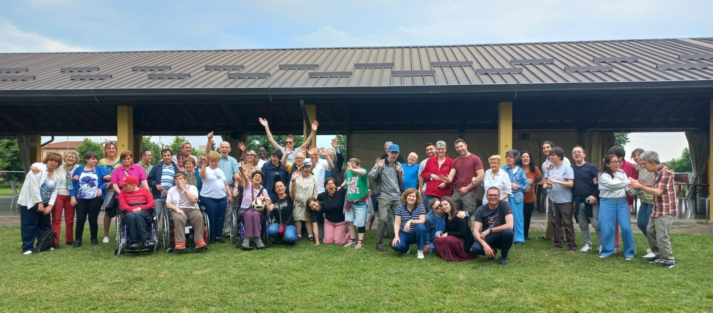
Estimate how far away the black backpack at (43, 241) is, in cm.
538.3
